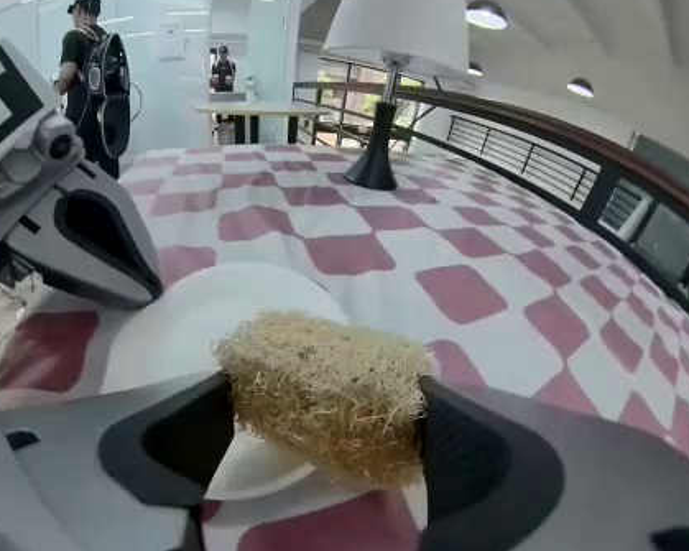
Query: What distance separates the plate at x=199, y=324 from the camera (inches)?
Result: The depth is 6.0 inches.
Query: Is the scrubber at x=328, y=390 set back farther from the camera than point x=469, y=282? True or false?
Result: false
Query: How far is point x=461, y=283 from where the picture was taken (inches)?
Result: Roughly 9.6 inches.
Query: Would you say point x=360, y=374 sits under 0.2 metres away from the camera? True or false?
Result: true
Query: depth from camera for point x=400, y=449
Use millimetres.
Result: That's 71 millimetres.
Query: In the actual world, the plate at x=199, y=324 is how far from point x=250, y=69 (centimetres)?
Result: Approximately 432.3 centimetres.
